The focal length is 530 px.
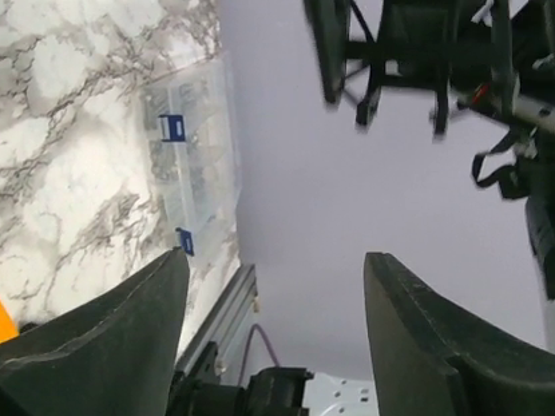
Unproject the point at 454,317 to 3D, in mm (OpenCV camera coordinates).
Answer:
(32, 20, 93)

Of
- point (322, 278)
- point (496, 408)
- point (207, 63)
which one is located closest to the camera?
point (496, 408)

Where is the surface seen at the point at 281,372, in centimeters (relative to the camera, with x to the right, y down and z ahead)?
(0.5, 18.8, 60.3)

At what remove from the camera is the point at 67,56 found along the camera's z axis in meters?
0.393

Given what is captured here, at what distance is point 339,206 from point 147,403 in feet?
2.398

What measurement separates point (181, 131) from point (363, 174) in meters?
0.377

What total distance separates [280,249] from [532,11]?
2.047 ft

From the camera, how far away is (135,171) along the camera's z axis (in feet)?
1.645

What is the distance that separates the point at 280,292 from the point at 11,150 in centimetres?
61.5

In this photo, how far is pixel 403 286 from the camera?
0.111m

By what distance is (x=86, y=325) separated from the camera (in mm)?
92

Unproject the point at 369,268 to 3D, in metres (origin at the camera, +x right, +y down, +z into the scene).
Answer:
(0.024, 0.016, 0.137)

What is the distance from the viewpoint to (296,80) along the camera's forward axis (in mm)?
774

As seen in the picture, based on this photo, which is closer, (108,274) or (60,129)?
(60,129)

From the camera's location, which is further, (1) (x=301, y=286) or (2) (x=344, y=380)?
(1) (x=301, y=286)

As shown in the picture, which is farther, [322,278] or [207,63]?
[322,278]

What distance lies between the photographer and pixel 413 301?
4.03 inches

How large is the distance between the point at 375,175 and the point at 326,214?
0.100m

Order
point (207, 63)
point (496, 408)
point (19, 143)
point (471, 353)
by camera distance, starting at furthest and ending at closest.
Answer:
point (207, 63)
point (19, 143)
point (471, 353)
point (496, 408)

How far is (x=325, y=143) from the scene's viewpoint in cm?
79.8

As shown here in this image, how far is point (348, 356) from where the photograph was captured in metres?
0.919

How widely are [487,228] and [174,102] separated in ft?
1.731

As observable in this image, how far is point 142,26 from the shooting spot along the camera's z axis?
509 millimetres
